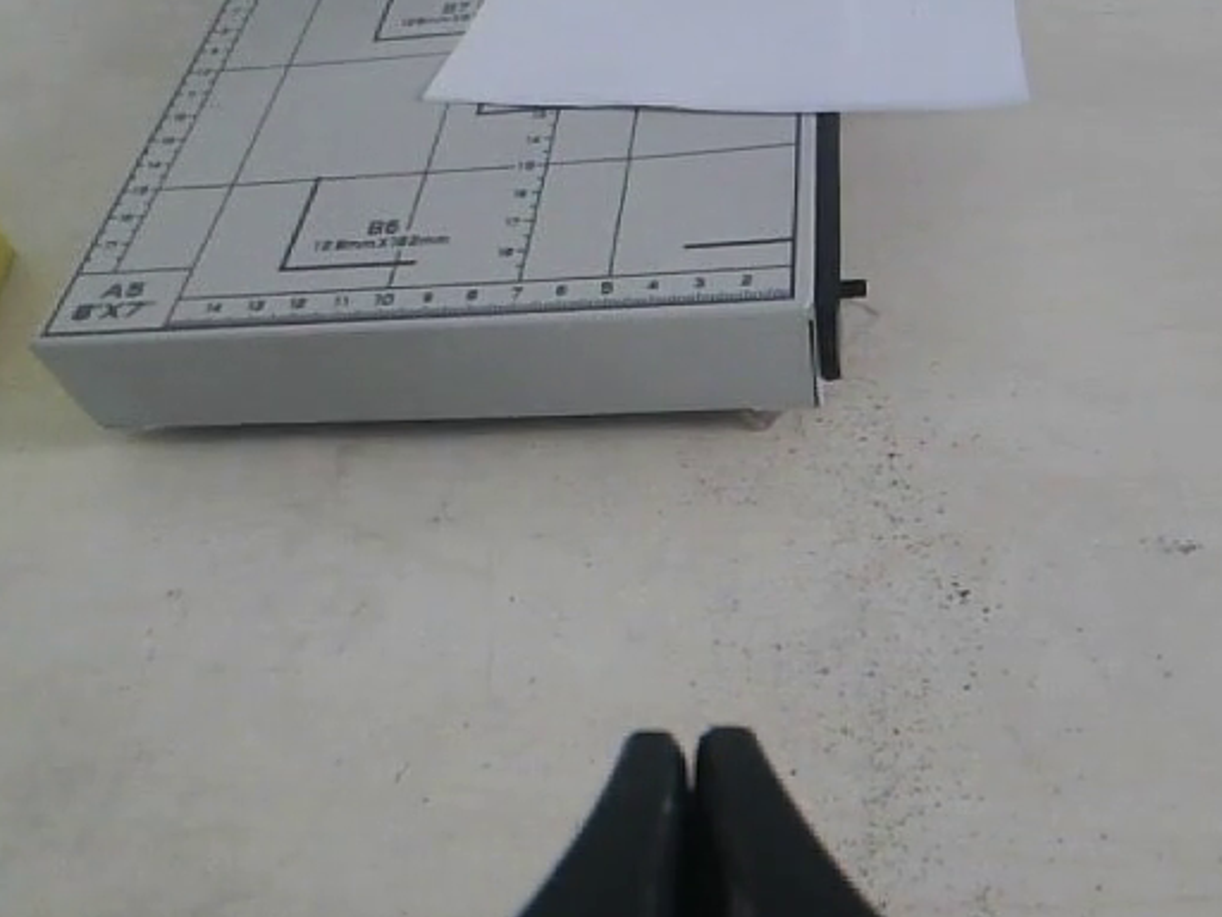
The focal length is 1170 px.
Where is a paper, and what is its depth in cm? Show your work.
Position in the image: (552, 41)
Endpoints: (461, 44), (1020, 44)
Span in the image = 1020 - 461 = 559 px
Actual span ~ 15.7 cm
Distance from the camera = focal length * actual span / span in the image = 1170 * 15.7 / 559 = 32.9 cm
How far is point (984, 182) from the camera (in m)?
0.31
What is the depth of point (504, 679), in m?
0.24
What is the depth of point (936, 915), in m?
0.20
